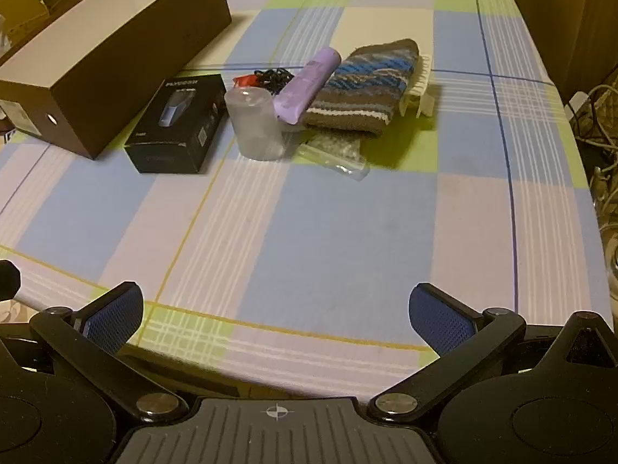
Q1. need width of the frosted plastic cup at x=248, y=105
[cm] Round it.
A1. Approx. 4 cm.

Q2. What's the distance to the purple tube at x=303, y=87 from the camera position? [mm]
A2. Approx. 422 mm.

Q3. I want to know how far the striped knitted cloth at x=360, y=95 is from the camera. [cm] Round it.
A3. Approx. 39 cm.

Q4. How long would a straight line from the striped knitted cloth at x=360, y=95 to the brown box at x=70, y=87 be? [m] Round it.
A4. Approx. 0.32 m.

